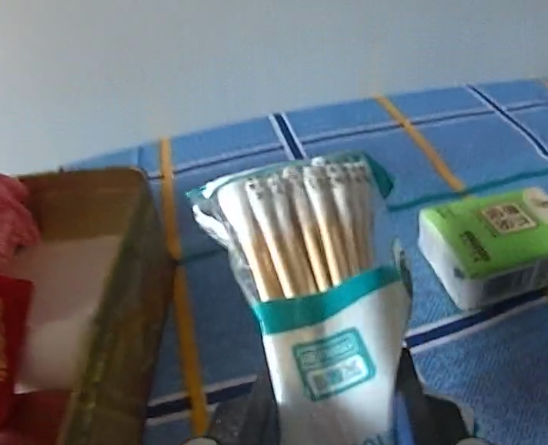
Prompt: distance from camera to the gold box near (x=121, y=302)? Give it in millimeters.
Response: Around 158 mm.

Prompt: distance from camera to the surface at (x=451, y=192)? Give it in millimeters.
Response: Around 242 mm.

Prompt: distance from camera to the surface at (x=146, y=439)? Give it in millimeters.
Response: Around 158 mm.

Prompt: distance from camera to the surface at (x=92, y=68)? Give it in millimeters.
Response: Around 277 mm.

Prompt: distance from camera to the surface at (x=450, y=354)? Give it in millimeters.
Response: Around 167 mm.

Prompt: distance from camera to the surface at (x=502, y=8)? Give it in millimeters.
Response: Around 302 mm.

